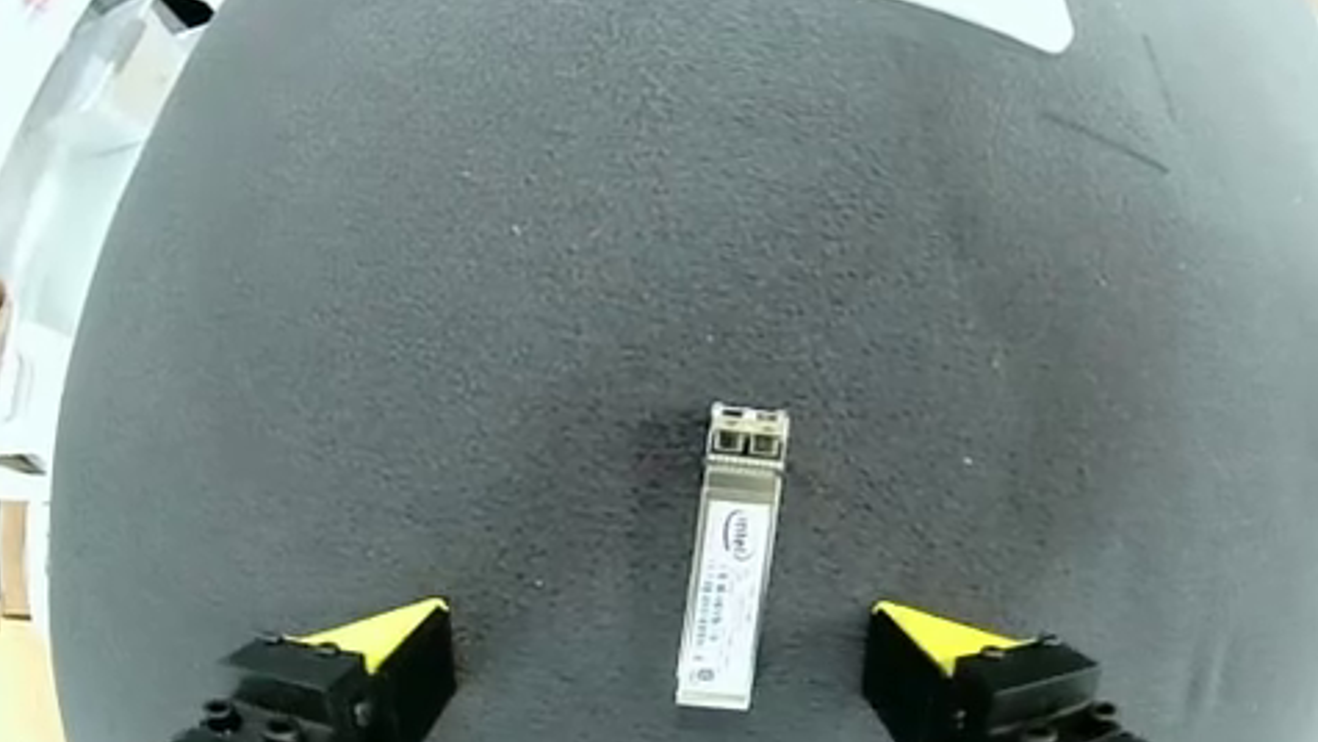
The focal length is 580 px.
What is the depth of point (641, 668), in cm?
10.5
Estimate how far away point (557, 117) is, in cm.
12.2
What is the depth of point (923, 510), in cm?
10.8
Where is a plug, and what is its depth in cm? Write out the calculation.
Location: (729, 552)
Edges: (693, 554), (770, 564)
Span in the image = sqrt((770 - 693)^2 + (564 - 554)^2) = 78 px
True span: about 1.4 cm
Depth = focal length * true span / span in the image = 580 * 1.4 / 78 = 10.4 cm
